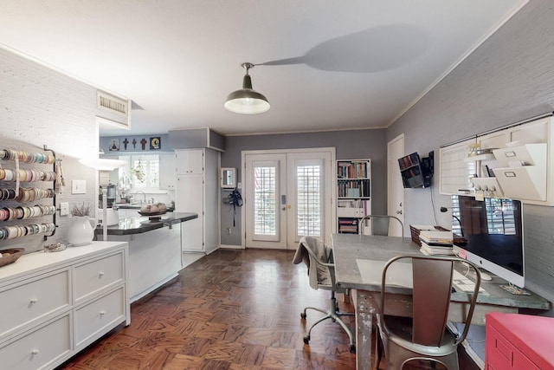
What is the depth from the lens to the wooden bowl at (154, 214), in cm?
300.4
